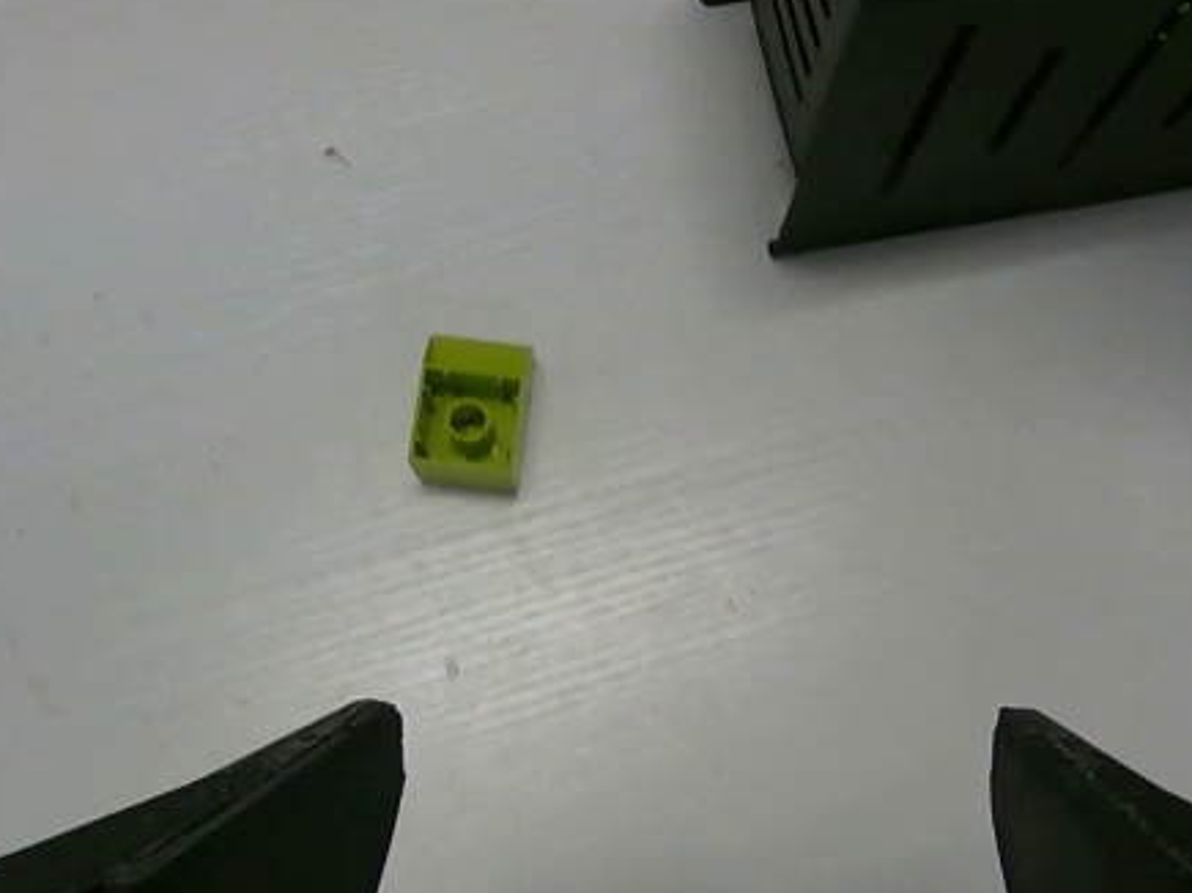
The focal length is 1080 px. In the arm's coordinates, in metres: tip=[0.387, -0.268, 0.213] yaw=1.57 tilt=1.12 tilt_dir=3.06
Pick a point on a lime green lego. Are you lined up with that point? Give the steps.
Lime green lego: pixel (472, 404)
Where the gripper would land if lowered straight down: (612, 794)
Offset right in the image ~ -0.047 m
Offset up in the image ~ 0.116 m
Image right, in the arm's axes = (cos(yaw), sin(yaw)) = (cos(1.57), sin(1.57)) = (0.001, 1.000)
Image up, in the arm's axes = (-sin(yaw), cos(yaw)) = (-1.000, 0.001)
Move = offset right * image right + offset up * image up = -0.047 * (0.001, 1.000) + 0.116 * (-1.000, 0.001) = (-0.116, -0.047) m
New position = tip + move = (0.387, -0.268) + (-0.116, -0.047) = (0.271, -0.315) m
Length of the move = sqrt((-0.116)**2 + (-0.047)**2) = 0.125 m
Lined up (within 0.02 m)? 0.125 >= 0.02, so no
